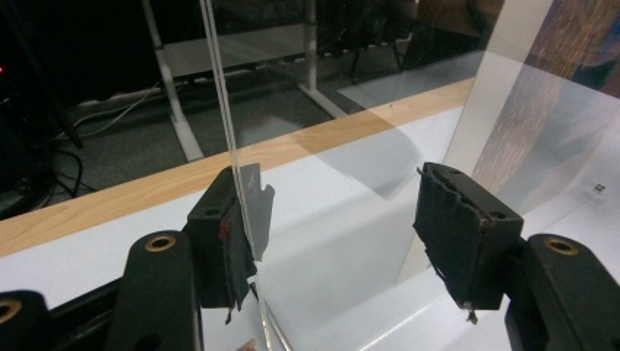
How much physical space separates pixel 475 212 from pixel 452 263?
0.056ft

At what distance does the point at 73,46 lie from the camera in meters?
1.57

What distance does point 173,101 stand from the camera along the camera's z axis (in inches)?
59.19

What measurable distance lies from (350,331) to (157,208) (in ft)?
0.65

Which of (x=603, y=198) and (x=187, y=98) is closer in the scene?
(x=603, y=198)

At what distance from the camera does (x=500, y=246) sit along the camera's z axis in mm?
71

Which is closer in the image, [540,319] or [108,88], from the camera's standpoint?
[540,319]

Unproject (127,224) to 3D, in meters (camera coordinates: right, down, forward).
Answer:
(-0.157, 0.042, 0.272)

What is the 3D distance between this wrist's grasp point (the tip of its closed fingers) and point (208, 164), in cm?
28.2

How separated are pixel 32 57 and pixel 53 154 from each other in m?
0.55

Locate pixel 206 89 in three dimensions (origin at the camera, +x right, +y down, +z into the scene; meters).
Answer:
(-0.623, -0.520, 1.915)

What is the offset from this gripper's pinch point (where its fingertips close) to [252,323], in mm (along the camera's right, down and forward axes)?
(-47, 94, 93)

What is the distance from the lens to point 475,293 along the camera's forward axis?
75 mm

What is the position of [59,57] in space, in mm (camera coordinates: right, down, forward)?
(-1250, -589, 1569)

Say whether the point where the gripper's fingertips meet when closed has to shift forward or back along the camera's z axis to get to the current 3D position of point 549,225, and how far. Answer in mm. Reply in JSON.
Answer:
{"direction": "forward", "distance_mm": 158}

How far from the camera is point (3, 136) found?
1.02m

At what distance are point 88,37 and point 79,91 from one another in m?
0.30

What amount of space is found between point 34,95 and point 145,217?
4.999ft

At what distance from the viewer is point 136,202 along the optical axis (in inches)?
12.34

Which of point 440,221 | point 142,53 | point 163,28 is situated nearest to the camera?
point 440,221

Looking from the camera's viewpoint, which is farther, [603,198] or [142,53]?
[142,53]

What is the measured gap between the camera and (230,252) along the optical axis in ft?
0.25

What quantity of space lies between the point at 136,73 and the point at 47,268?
183.0 cm

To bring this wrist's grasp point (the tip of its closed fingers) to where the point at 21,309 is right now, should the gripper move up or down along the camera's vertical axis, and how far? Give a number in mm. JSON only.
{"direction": "down", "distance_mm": 21}

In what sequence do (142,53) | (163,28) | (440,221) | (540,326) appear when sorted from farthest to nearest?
1. (142,53)
2. (163,28)
3. (440,221)
4. (540,326)

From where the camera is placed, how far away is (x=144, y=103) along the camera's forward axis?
1.80 meters

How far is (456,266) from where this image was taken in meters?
0.08
